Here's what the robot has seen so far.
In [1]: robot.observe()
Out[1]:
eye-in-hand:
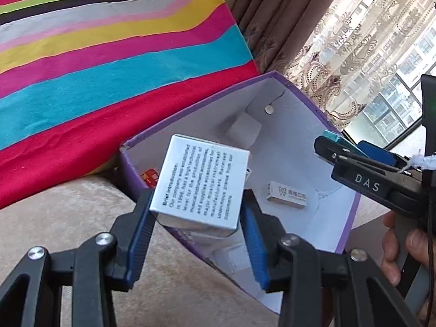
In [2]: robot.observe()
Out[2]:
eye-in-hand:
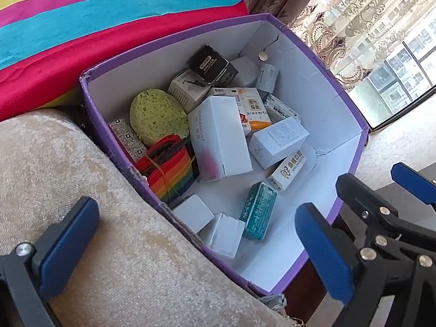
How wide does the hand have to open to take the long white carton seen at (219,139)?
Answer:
Roughly 0.060 meters.
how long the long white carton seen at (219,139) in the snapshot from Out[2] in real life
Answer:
Roughly 0.086 meters.
